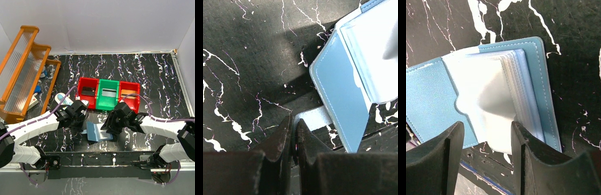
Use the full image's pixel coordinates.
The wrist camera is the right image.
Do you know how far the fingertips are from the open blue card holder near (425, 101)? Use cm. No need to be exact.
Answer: 7
